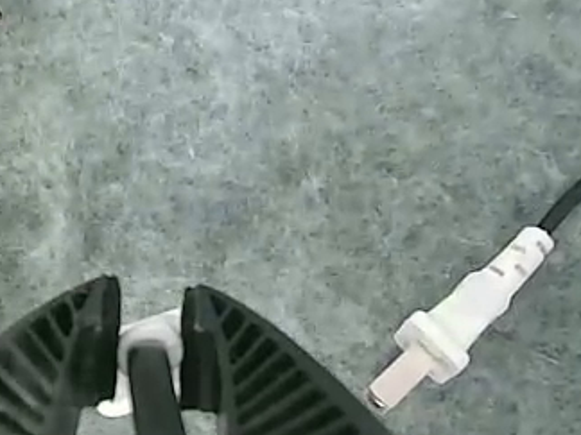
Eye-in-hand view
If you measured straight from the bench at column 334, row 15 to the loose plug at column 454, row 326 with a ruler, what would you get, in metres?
About 0.078m, straight-line.
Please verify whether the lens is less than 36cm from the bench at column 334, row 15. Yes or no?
yes
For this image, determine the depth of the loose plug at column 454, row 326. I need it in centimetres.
I'd say 17.7cm.
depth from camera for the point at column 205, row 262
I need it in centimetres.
It's 19.4cm away.
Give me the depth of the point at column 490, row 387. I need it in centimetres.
About 19.4cm from the camera.
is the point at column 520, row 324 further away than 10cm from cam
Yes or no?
yes
